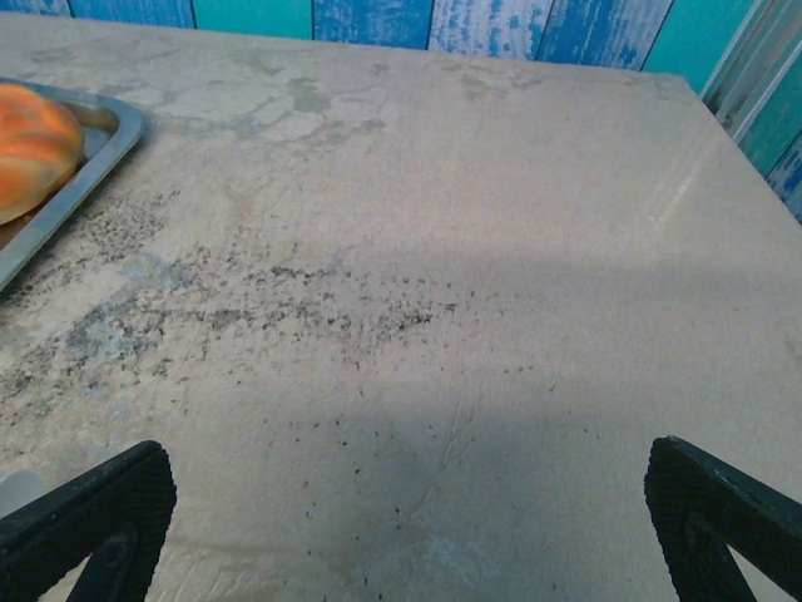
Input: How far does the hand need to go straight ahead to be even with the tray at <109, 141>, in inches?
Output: 7.9 inches
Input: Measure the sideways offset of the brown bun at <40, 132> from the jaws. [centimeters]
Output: left by 18.0 centimeters
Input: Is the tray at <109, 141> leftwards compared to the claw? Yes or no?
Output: yes
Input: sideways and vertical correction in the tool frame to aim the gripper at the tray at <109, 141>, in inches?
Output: left by 6.4 inches and up by 1.0 inches
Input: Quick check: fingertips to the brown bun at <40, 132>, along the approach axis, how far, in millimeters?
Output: 175 millimeters
